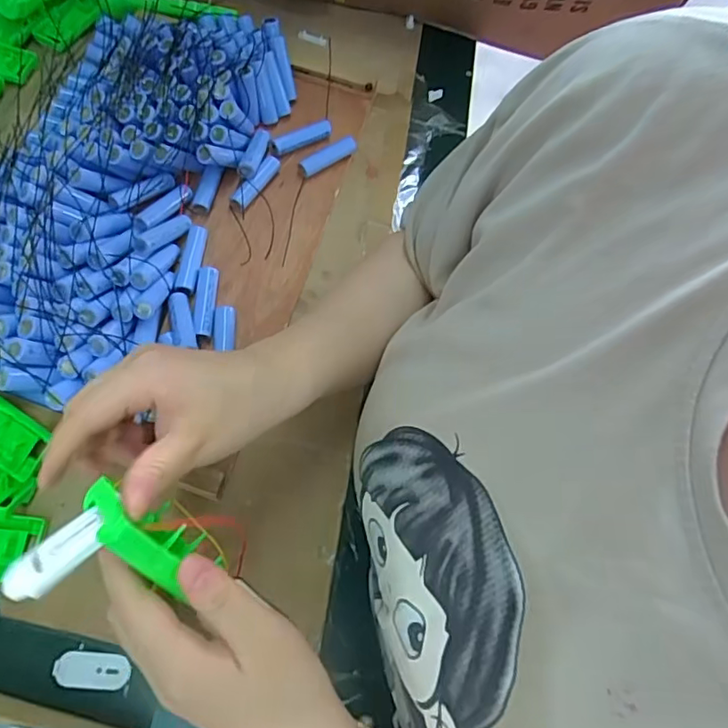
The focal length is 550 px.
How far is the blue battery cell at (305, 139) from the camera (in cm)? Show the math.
Endpoints: (272, 149), (331, 126)
Actual span ~ 6.7 cm
Span in the image = sqrt((331 - 272)**2 + (149 - 126)**2) = 63 px
Distance from the camera = focal length * actual span / span in the image = 550 * 6.7 / 63 = 58.5 cm
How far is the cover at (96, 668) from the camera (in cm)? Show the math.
Endpoints: (52, 667), (131, 674)
Actual span ~ 5.4 cm
Span in the image = sqrt((131 - 52)**2 + (674 - 667)**2) = 79 px
Distance from the camera = focal length * actual span / span in the image = 550 * 5.4 / 79 = 37.6 cm
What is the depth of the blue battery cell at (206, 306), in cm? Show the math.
Endpoints: (208, 265), (201, 337)
Actual span ~ 6.4 cm
Span in the image = sqrt((208 - 201)**2 + (337 - 265)**2) = 72 px
Distance from the camera = focal length * actual span / span in the image = 550 * 6.4 / 72 = 48.9 cm
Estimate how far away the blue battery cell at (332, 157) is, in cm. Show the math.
Endpoints: (300, 171), (356, 141)
Actual span ~ 6.6 cm
Span in the image = sqrt((356 - 300)**2 + (171 - 141)**2) = 64 px
Distance from the camera = focal length * actual span / span in the image = 550 * 6.6 / 64 = 56.7 cm
